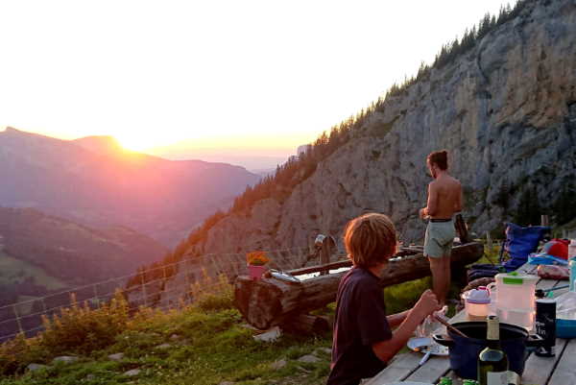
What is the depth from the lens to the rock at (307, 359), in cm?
645.7
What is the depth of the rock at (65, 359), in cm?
741.4
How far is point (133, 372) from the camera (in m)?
6.777
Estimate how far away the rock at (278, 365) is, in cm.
637.5
